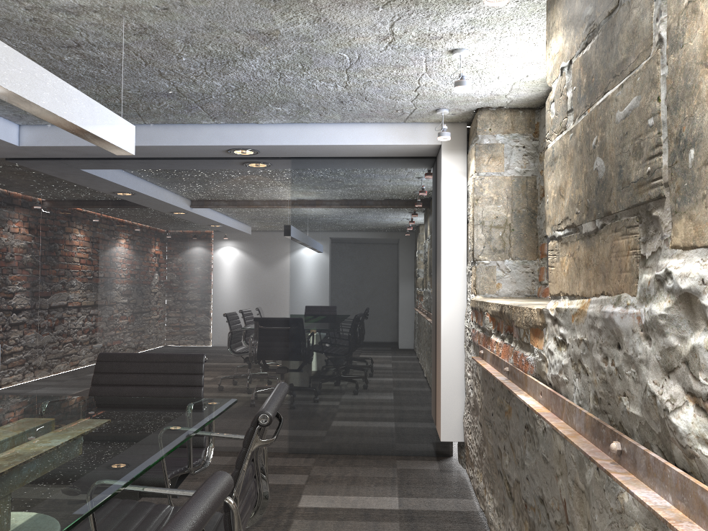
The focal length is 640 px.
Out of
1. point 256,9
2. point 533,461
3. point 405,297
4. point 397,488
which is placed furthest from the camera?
point 405,297

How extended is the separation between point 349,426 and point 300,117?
2.05 m

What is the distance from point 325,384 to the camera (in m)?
4.32

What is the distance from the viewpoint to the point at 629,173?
4.16ft

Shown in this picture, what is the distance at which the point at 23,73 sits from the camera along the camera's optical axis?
1.70 meters

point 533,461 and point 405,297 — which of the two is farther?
point 405,297

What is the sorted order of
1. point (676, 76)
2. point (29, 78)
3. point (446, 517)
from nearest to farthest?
point (676, 76), point (29, 78), point (446, 517)

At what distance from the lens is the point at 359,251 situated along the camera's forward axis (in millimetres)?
4335

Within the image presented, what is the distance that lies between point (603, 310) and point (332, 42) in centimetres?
176

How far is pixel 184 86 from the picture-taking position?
3268 mm

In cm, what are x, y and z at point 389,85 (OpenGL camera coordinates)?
(18, 91, -323)

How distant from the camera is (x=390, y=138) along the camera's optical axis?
13.0 feet

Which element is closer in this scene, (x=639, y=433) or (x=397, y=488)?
(x=639, y=433)

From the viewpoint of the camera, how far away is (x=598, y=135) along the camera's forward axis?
57.2 inches

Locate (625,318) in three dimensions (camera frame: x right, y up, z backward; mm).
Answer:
(542, -105, -1275)

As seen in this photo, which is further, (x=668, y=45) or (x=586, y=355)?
(x=586, y=355)

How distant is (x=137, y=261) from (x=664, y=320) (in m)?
3.93

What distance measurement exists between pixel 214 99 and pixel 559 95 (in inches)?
86.4

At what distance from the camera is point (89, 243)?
446 cm

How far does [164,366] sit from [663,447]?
2.11 metres

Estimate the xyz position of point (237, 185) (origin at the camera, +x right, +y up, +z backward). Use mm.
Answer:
(-808, 553, -4420)

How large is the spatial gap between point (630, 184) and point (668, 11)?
12.6 inches

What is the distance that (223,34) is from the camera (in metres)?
2.59
